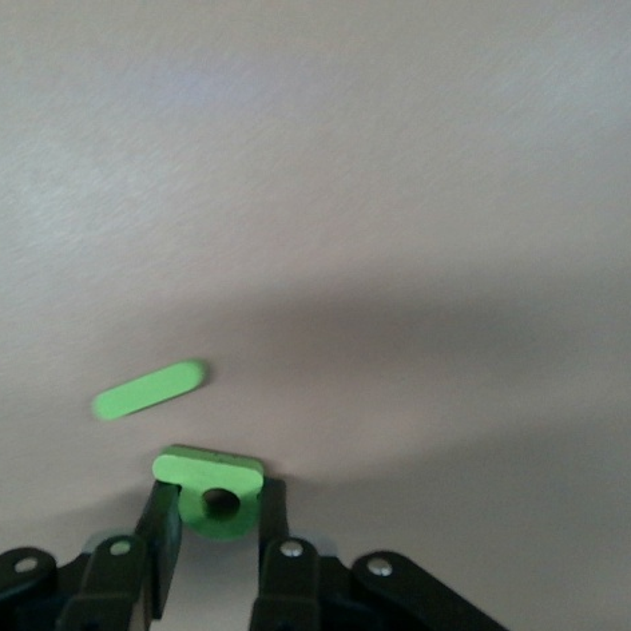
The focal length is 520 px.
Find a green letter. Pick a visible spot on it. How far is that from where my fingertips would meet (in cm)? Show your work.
Where the fingertips would meet: pixel (221, 511), depth ~ 16.4 cm
Green letter: pixel (209, 485), depth ~ 15.0 cm
Forward = object depth - fingertip depth = 15.0 - 16.4 = -1.4 cm
Right of the fingertips ~ -0.3 cm
Down from the fingertips ~ -1.2 cm
Total distance = sqrt(forward**2 + right**2 + down**2) = sqrt((-1.4)**2 + (-0.3)**2 + (-1.2)**2) = 1.9 cm
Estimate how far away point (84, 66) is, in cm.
14.7
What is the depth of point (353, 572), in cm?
11.0
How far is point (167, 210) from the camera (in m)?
0.151
